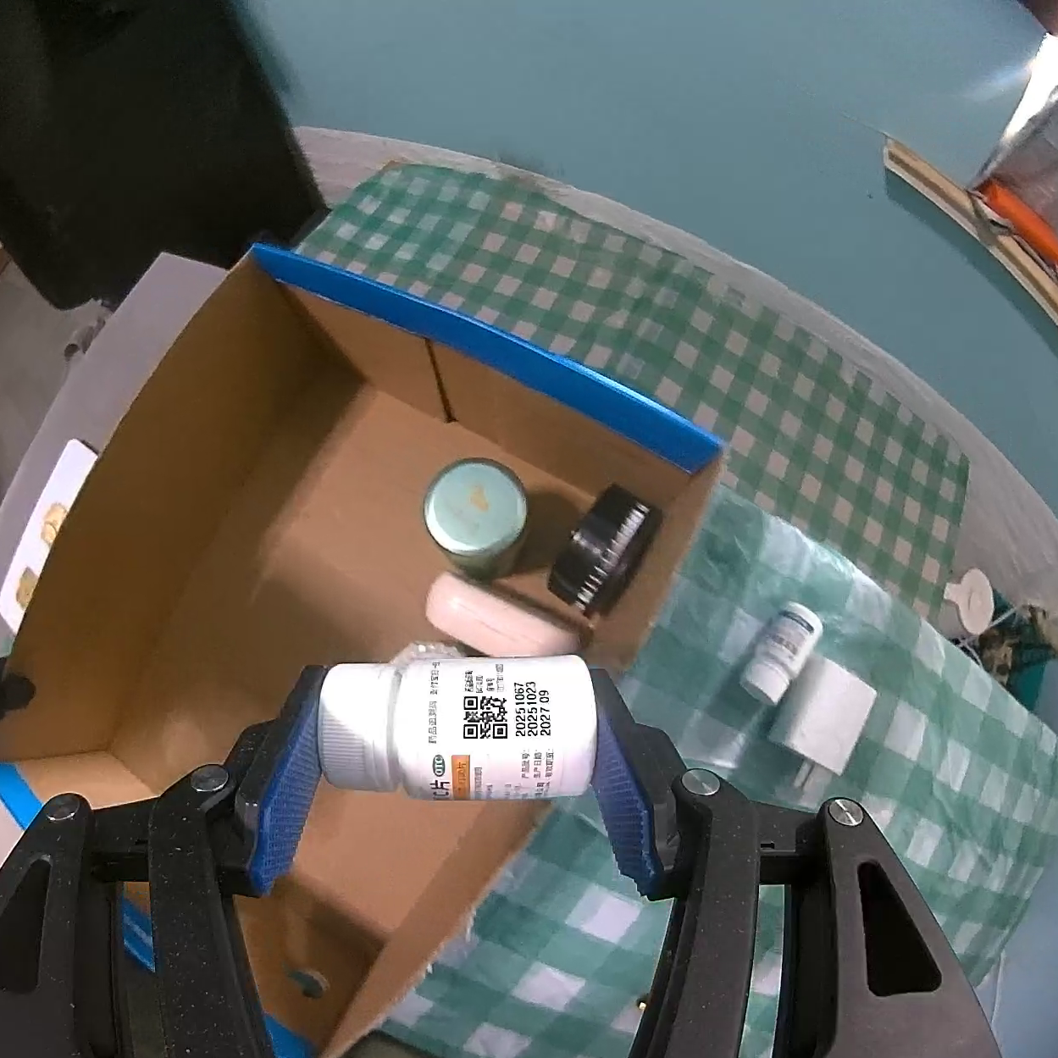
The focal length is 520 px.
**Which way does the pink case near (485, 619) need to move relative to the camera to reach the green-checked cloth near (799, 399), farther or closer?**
Farther

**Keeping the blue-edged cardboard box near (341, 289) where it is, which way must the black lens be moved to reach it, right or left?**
Left

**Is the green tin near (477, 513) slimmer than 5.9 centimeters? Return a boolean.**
True

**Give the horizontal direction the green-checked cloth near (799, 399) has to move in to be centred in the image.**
Left

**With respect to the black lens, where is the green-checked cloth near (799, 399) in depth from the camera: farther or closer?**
Farther

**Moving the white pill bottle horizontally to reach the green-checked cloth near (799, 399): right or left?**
Right

